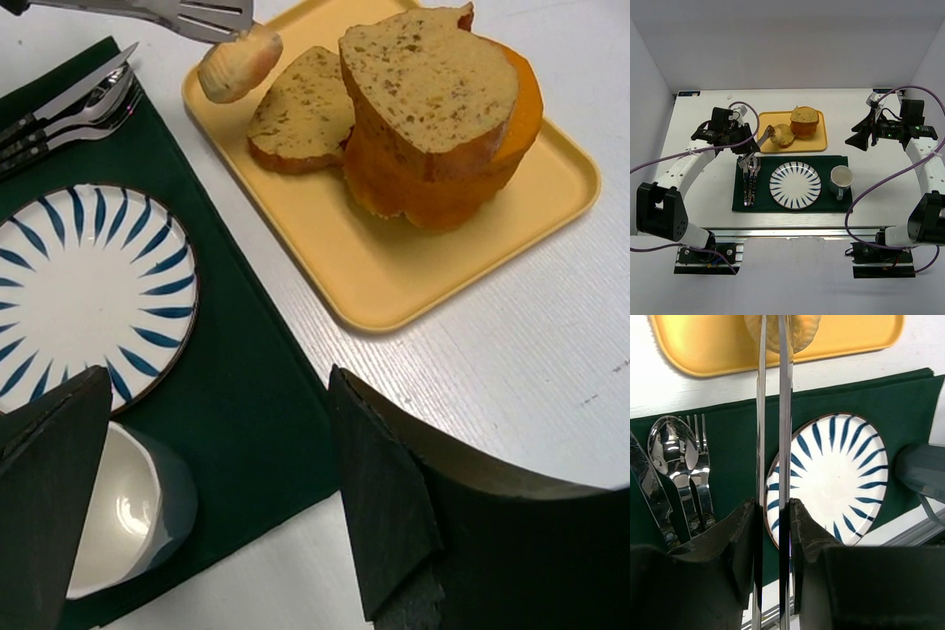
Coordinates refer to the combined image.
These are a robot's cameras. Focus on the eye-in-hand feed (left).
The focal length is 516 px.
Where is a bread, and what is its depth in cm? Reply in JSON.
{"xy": [240, 64], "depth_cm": 37.1}
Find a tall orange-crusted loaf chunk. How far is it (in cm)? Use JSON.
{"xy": [437, 118], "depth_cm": 29.2}
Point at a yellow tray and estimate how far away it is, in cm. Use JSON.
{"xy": [372, 263], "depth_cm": 38.9}
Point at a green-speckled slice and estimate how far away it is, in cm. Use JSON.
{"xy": [304, 112], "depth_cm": 41.9}
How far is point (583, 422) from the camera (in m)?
0.330
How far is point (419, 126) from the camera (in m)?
0.292
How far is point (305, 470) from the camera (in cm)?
33.2
